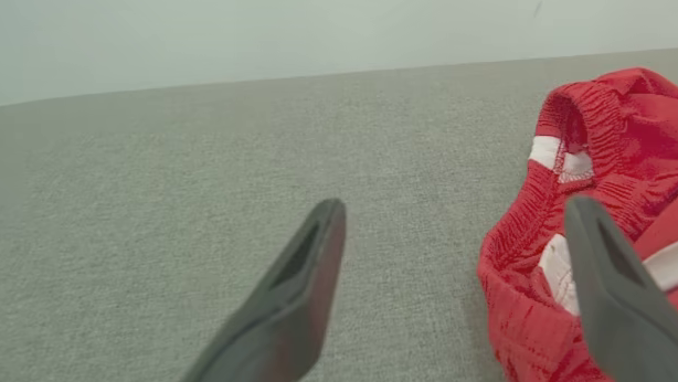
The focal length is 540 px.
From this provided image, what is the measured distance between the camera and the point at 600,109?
250mm

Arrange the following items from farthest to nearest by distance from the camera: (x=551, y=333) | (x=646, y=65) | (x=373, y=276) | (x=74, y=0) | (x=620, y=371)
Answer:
(x=74, y=0)
(x=646, y=65)
(x=373, y=276)
(x=551, y=333)
(x=620, y=371)

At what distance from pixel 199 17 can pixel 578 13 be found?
0.435 metres

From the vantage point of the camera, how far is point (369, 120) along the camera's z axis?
360mm

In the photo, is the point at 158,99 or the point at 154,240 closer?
the point at 154,240

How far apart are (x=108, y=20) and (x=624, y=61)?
0.524 m

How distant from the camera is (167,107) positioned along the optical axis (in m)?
0.425

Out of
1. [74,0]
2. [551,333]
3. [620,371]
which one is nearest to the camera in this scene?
[620,371]

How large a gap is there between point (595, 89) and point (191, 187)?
222 millimetres

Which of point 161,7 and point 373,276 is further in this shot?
point 161,7

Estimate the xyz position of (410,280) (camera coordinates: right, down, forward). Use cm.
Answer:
(3.2, 3.9, 23.3)

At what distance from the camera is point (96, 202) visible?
31.8 centimetres

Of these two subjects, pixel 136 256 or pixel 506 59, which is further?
pixel 506 59

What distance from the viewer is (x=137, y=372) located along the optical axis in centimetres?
21.9

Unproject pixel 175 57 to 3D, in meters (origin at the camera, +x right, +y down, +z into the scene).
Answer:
(-0.176, -0.147, 0.640)

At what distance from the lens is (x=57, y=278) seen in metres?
0.268

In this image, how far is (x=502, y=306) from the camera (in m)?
0.168

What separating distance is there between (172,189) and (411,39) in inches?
15.78

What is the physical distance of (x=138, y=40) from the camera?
63.0 centimetres

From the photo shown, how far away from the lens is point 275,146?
0.343 metres

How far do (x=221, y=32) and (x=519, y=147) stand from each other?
0.421 meters

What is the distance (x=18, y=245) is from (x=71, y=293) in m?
0.056

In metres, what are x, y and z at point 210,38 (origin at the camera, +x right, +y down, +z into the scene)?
(-0.137, -0.168, 0.630)
